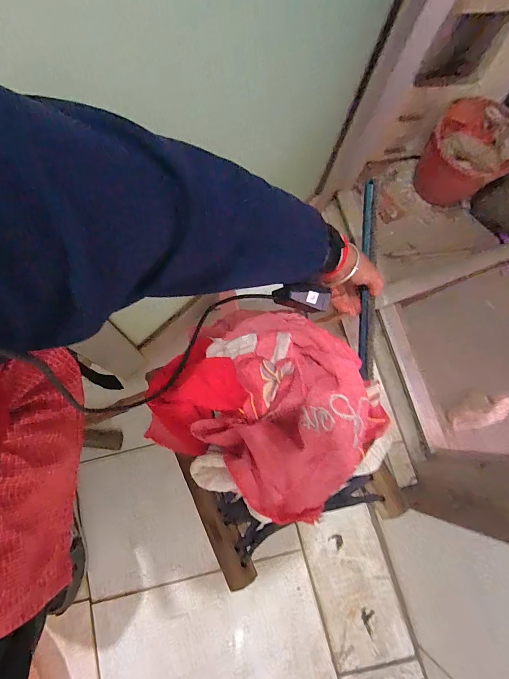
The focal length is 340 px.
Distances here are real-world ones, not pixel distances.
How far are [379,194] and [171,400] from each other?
2.825 ft

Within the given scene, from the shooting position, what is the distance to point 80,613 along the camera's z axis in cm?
55.2

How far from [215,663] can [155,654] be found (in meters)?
0.10

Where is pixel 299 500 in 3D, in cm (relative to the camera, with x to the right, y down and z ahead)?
(4.3, 16.2, 34.4)

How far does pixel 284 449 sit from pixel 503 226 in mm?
929

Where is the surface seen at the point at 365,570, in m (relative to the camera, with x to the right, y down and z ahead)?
(0.192, 0.409, 0.619)

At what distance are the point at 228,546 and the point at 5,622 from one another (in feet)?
0.71

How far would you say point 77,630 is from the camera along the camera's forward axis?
546 mm

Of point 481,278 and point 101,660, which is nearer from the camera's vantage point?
point 101,660

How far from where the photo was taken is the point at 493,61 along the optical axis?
82.1cm

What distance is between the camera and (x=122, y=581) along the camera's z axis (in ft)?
1.90

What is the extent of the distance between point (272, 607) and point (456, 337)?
0.73 metres

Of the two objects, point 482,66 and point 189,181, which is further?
point 482,66

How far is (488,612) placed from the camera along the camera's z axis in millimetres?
587

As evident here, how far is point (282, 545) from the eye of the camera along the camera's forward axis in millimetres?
626

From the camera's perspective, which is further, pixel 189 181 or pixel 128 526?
pixel 128 526

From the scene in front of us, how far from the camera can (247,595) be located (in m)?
0.60

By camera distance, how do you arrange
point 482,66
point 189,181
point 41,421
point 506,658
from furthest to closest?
point 482,66, point 506,658, point 41,421, point 189,181

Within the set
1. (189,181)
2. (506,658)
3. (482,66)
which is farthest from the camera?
(482,66)

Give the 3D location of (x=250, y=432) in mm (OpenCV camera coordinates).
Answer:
(-7, 93, 341)

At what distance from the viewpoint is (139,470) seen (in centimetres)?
64.2

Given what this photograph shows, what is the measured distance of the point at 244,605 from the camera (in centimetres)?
59.5

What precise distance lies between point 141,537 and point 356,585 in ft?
1.29
